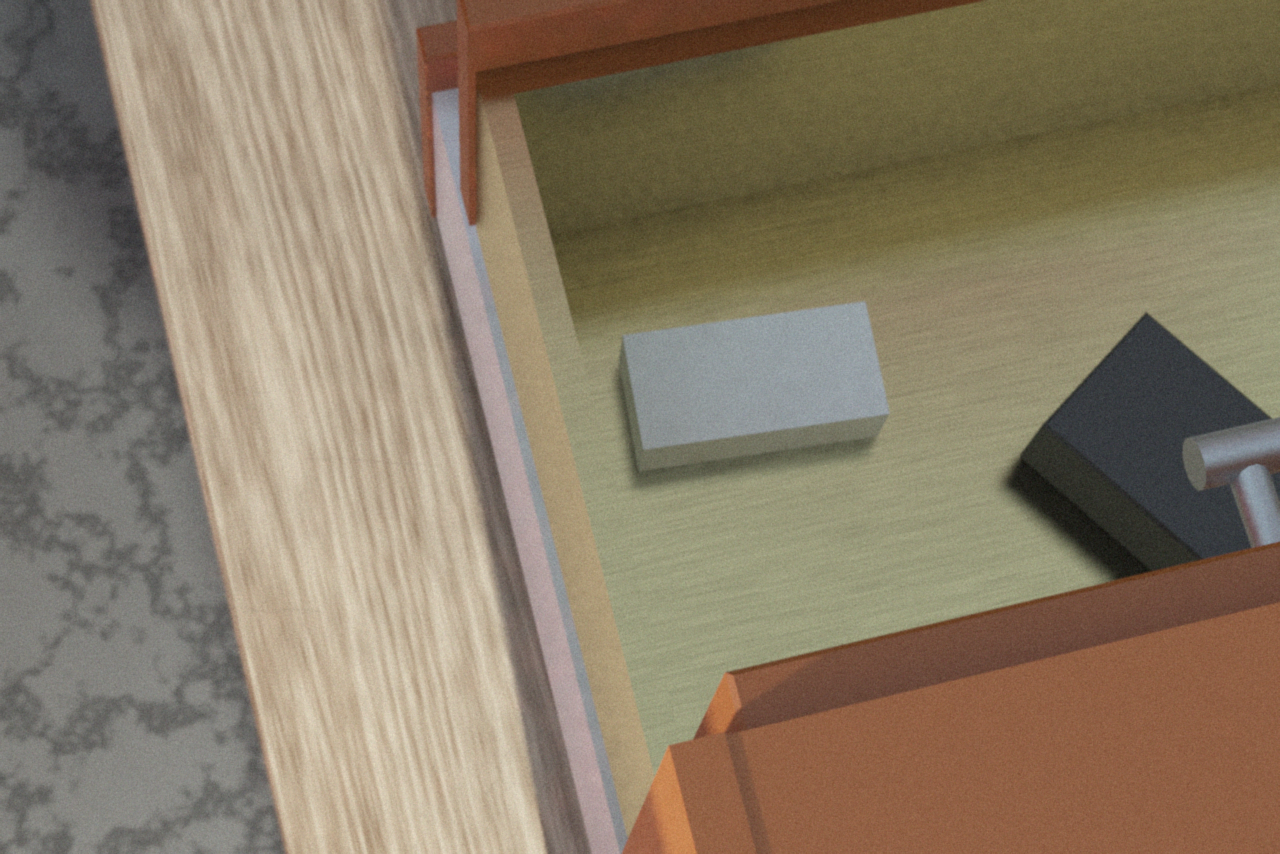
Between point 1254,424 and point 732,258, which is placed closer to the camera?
point 1254,424

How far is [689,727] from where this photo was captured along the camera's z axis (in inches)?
24.77

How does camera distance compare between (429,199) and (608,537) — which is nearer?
(608,537)

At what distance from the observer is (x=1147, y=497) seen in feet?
2.059

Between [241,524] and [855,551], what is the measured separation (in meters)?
0.243

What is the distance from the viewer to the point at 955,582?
64.7cm

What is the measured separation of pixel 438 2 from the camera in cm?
85.6

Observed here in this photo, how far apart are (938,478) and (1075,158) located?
0.112 m

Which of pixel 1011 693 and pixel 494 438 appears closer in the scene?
pixel 1011 693

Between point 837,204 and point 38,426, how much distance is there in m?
1.155

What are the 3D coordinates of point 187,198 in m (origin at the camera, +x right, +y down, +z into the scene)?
(-0.163, -0.082, 0.825)

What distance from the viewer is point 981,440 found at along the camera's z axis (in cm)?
66.1

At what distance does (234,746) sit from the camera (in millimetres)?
1651

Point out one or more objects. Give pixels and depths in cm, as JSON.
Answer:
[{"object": "block", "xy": [1140, 449], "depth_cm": 63.2}]

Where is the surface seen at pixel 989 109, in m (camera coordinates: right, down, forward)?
(0.101, -0.092, 0.666)

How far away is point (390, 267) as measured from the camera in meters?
0.822

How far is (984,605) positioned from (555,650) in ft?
0.478

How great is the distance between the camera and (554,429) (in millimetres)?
579
